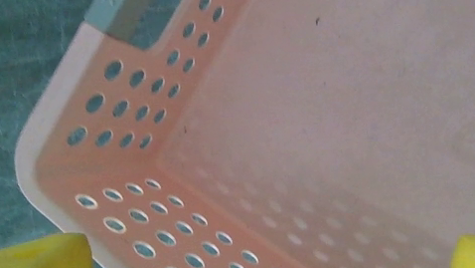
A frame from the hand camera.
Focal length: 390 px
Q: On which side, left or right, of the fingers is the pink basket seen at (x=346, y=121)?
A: right
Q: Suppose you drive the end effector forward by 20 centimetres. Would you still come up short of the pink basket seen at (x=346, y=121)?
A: no
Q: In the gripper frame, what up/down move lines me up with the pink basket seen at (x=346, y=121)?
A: 2.0 centimetres down
